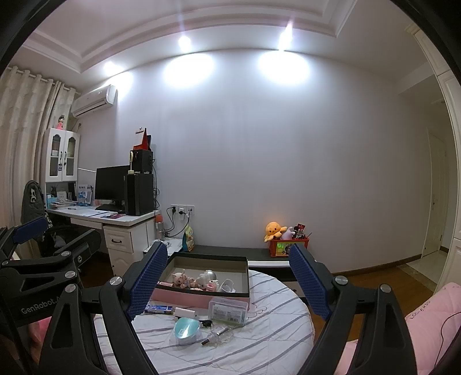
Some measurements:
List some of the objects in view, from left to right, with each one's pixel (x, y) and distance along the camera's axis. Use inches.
1. black monitor: [109, 183]; 60.6 in
2. white desk: [126, 237]; 45.6 in
3. black computer tower: [139, 192]; 53.7 in
4. blue toothpaste box: [149, 308]; 13.6 in
5. teal plastic container: [186, 330]; 10.8 in
6. white cup: [227, 286]; 17.2 in
7. clear plastic box: [231, 311]; 13.1 in
8. pink cardboard box: [235, 268]; 23.4 in
9. orange octopus plush: [273, 229]; 55.4 in
10. pink plush toy: [287, 235]; 53.9 in

